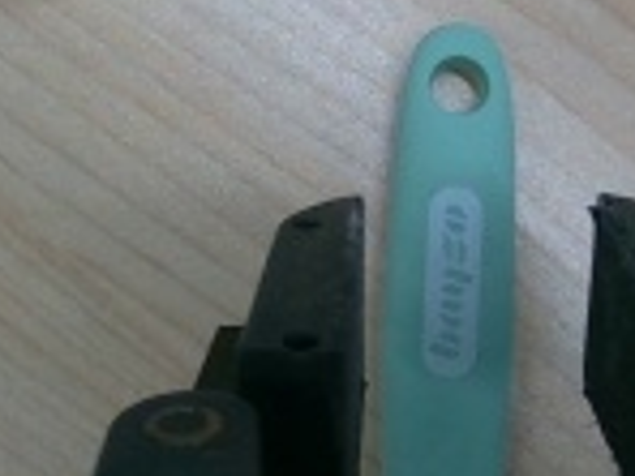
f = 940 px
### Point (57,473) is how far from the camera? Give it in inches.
5.2 in.

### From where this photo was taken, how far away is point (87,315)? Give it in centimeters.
13.1 cm.

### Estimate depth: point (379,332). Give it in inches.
5.1 in.

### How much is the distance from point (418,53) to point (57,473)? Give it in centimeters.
7.6 cm.

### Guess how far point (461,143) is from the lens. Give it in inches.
5.0 in.

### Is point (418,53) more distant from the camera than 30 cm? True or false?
False.

